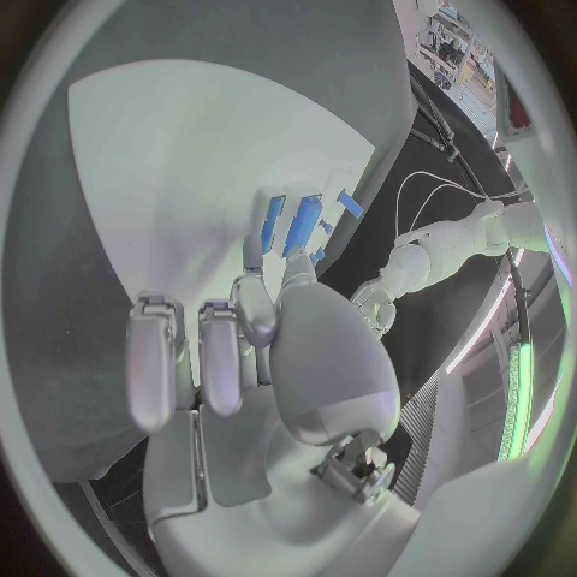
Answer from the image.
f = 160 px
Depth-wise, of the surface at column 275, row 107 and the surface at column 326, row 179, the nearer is the surface at column 275, row 107.
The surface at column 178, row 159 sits 6.1 cm from the camera.
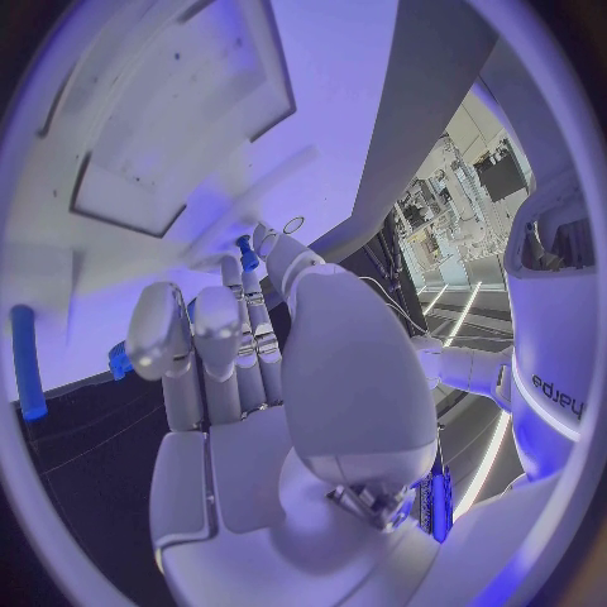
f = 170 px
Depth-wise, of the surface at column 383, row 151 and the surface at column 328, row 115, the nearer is the surface at column 328, row 115.
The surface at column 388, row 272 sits 65.1 cm from the camera.
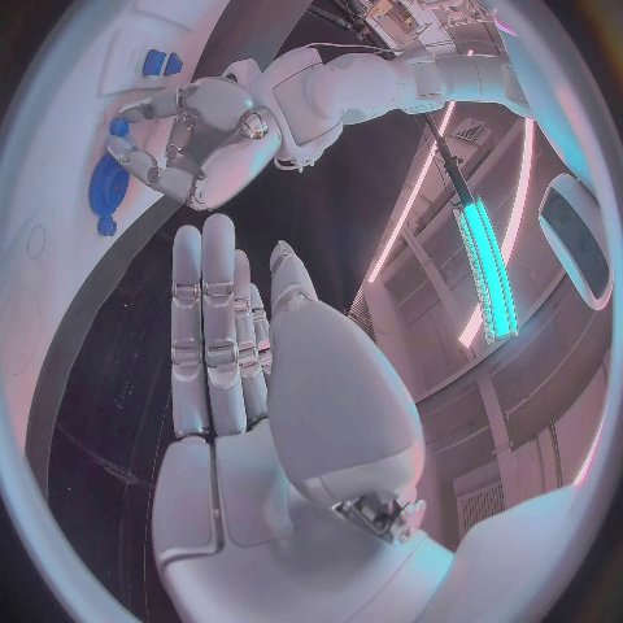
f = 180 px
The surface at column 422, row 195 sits 276.5 cm from the camera.
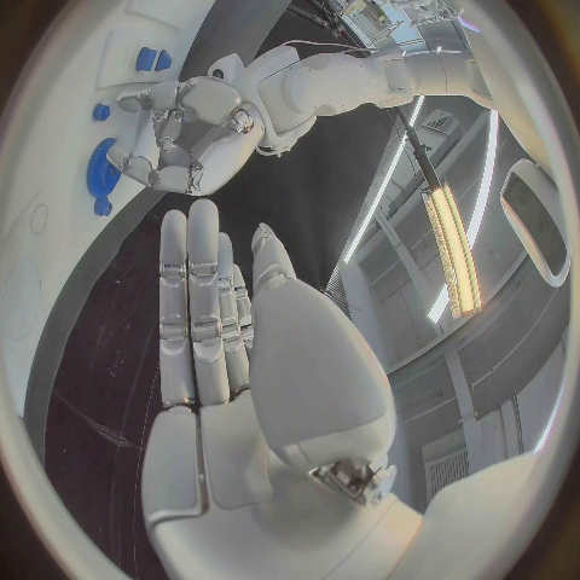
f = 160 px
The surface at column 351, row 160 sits 85.9 cm from the camera.
